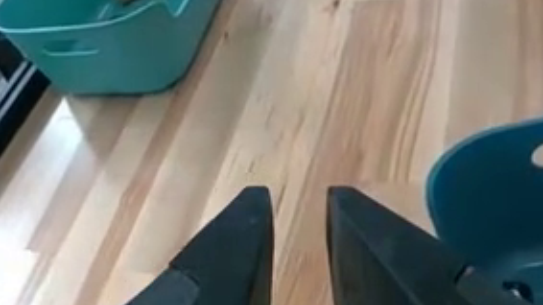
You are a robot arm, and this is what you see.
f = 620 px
Question: what is distance of point (91, 127) to the camera
1: 9 inches
2: 18 inches
Answer: 2

Question: what is distance of point (501, 98) to the camera
1: 14 inches
2: 7 inches
Answer: 1

Question: what is distance of point (233, 294) to the camera
1: 3 inches
2: 1 inch
Answer: 1

